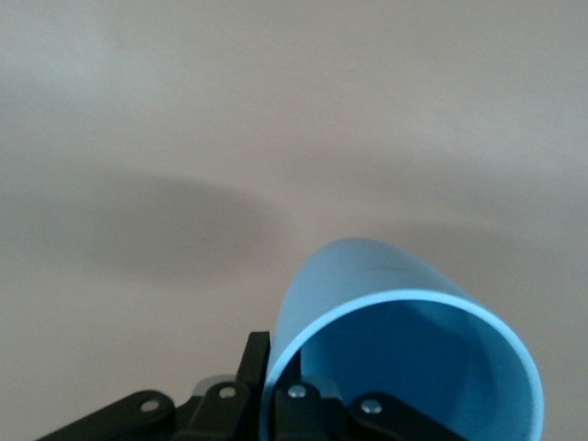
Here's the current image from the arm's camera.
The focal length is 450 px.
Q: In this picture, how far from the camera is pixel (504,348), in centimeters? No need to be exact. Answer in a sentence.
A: Along the camera's viewing axis, pixel (504,348) is 14 centimeters out.
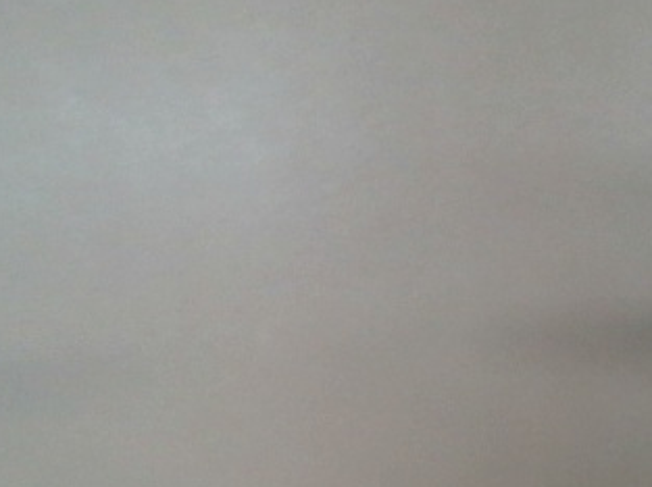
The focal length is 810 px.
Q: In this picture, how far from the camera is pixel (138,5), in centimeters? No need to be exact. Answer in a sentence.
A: Along the camera's viewing axis, pixel (138,5) is 53 centimeters out.
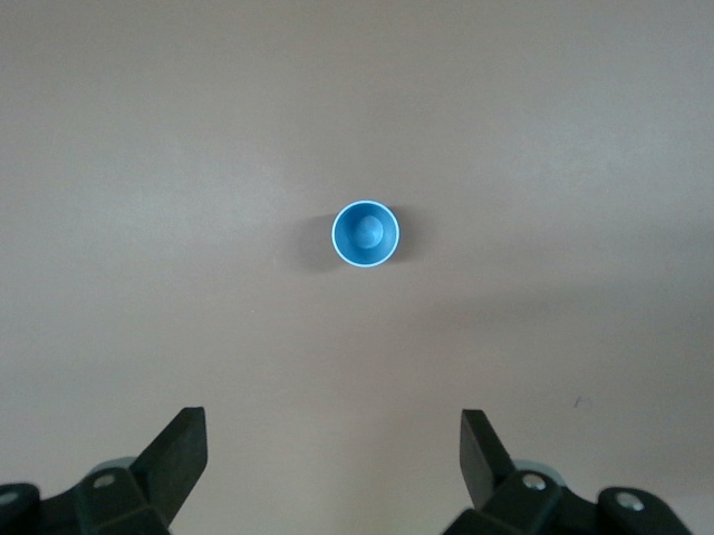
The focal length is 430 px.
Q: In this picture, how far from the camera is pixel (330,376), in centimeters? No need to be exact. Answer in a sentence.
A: Along the camera's viewing axis, pixel (330,376) is 63 centimeters out.
